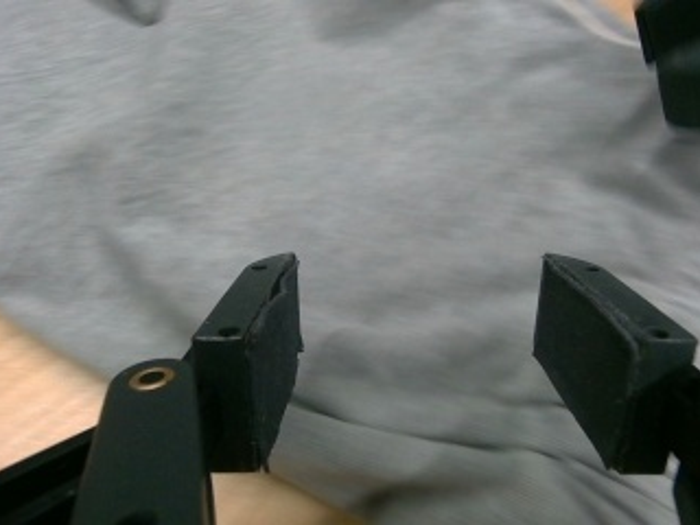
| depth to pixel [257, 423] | 6.9 cm |
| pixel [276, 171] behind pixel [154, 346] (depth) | 3.2 cm |
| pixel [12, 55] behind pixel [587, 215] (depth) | 2.8 cm |
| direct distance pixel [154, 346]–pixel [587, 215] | 14.4 cm |
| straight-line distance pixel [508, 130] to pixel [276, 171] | 8.8 cm |
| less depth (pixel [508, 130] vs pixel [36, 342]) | pixel [36, 342] |
